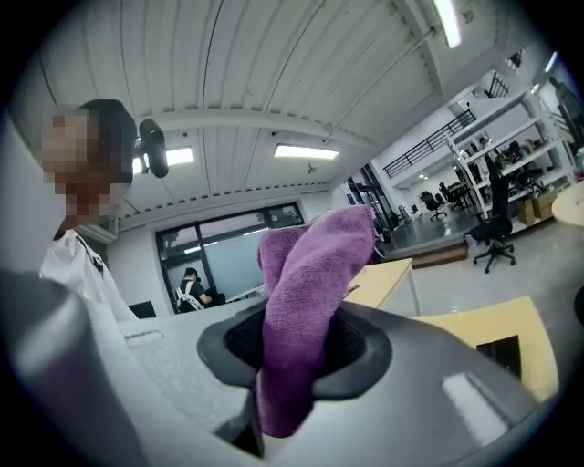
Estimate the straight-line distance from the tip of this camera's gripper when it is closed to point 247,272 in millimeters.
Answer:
2967

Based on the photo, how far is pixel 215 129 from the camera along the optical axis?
1258mm

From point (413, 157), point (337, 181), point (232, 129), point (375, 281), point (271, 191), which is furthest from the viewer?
point (413, 157)

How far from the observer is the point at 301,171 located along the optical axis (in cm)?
291.0

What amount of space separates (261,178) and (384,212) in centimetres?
568.8

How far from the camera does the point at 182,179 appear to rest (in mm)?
1691

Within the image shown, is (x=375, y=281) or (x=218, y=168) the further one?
(x=218, y=168)

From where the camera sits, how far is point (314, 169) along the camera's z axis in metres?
2.350

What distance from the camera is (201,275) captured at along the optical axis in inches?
92.52

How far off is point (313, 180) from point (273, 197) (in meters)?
1.229

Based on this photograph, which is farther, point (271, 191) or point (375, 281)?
point (271, 191)

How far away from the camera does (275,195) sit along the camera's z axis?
3.162m

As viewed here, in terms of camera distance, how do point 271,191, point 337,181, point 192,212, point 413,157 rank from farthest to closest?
1. point 413,157
2. point 337,181
3. point 271,191
4. point 192,212

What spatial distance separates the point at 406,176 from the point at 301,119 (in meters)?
7.385

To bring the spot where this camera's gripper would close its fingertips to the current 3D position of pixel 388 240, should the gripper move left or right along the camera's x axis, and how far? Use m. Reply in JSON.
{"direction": "right", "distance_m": 3.040}

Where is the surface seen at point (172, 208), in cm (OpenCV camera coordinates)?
(-234.7, -44.9, 212.2)

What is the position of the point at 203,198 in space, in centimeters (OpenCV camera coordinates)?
(-182.4, -66.7, 242.3)

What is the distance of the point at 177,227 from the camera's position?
2396 mm

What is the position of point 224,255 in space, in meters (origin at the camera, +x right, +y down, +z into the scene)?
(-1.484, 0.499, 2.662)

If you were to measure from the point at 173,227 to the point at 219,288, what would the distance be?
1612 millimetres

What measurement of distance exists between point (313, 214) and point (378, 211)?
3.767 metres

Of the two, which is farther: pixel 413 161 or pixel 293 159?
pixel 413 161

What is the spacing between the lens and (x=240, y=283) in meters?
2.650

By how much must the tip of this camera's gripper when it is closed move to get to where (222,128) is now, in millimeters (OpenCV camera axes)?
(-845, -1259, 1168)

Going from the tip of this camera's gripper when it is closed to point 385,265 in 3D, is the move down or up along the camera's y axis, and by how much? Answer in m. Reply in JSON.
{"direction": "down", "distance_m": 0.284}

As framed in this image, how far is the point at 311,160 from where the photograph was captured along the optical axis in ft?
8.569

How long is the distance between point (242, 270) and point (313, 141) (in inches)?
110.78
